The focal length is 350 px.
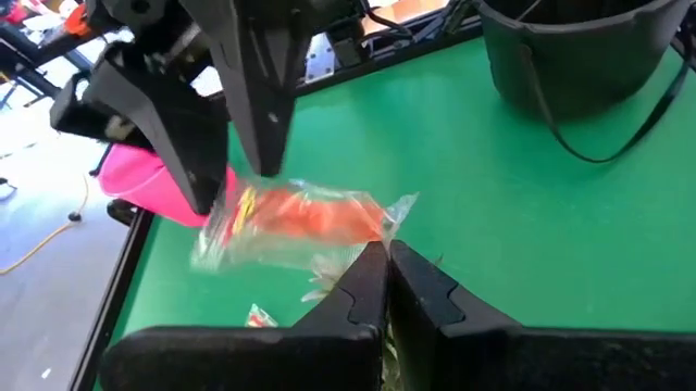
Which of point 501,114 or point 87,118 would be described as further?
point 501,114

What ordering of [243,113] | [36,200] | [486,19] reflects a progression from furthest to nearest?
[36,200]
[486,19]
[243,113]

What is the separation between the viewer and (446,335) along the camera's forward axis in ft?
0.185

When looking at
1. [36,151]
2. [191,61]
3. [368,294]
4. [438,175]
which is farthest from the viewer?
[36,151]

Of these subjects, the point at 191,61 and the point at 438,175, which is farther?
the point at 438,175

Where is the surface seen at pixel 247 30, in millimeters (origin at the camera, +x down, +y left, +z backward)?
(-63, 39, -132)

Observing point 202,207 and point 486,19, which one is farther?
point 486,19

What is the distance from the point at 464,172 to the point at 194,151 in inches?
12.00

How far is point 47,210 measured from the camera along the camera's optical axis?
2.574 meters

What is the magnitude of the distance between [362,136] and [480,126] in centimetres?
15.2

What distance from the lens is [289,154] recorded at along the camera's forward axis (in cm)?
51.9

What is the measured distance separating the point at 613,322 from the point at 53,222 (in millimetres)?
3173

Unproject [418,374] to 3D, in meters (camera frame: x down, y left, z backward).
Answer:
(0.039, -0.015, -0.078)

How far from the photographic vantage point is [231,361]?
3.6 centimetres

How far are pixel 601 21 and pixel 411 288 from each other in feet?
0.948

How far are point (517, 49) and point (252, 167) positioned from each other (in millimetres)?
275

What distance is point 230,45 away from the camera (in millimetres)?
125

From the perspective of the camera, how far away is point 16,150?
3410 mm

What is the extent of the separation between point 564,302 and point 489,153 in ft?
0.560

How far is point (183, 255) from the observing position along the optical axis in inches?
19.40

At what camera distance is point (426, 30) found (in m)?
0.516

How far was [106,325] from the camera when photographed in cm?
45.9

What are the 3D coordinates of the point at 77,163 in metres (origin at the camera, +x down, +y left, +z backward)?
(-0.283, 2.182, -2.777)
